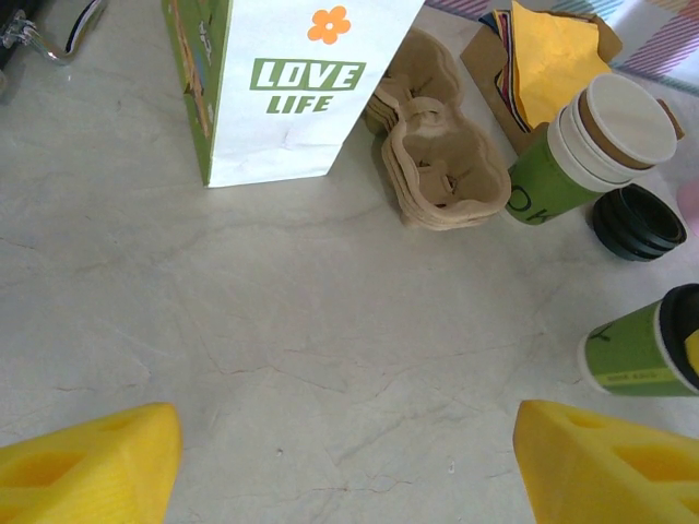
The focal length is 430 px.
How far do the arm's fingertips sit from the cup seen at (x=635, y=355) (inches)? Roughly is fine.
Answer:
About 14 in
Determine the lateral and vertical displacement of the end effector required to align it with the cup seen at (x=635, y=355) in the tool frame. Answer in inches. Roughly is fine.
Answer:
9 in to the right / 6 in down
